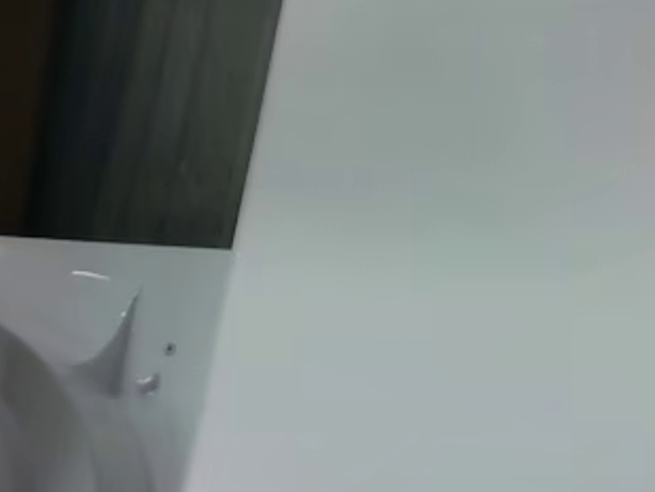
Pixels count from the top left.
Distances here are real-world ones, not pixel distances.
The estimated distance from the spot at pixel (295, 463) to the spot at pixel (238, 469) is 1.1 centimetres.
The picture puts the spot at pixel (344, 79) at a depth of 25.9 centimetres.
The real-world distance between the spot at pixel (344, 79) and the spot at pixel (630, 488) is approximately 9.9 centimetres.
